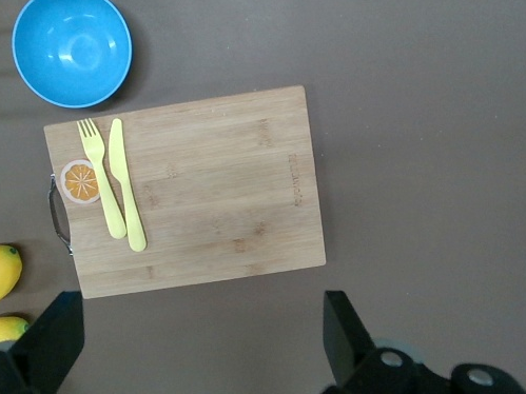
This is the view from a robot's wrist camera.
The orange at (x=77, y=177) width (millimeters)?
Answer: Just about 45 millimeters.
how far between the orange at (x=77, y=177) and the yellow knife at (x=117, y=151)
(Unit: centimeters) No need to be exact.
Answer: ~6 centimeters
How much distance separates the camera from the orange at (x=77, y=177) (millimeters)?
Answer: The camera is 514 millimeters from the orange at (x=77, y=177).
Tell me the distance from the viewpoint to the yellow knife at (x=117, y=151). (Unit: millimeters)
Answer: Maybe 511 millimeters.
